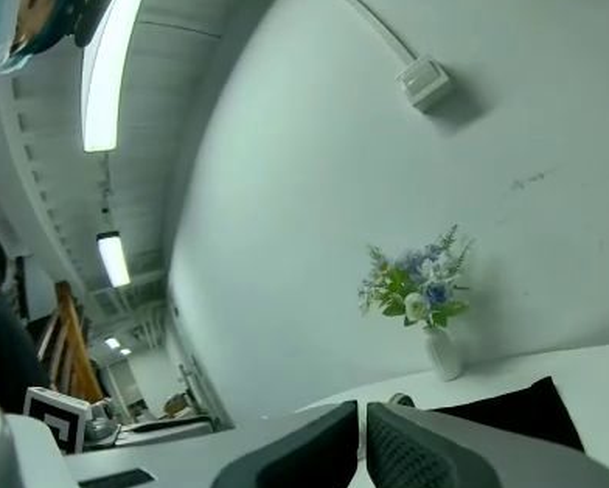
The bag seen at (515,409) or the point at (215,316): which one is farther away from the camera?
The point at (215,316)
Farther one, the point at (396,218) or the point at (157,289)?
The point at (157,289)
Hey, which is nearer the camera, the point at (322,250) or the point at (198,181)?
The point at (322,250)
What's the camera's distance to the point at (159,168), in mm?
2037 mm
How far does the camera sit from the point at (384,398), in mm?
456 mm
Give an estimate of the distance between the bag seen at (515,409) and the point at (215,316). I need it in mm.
1833 mm
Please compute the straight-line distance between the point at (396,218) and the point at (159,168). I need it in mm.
2236 mm
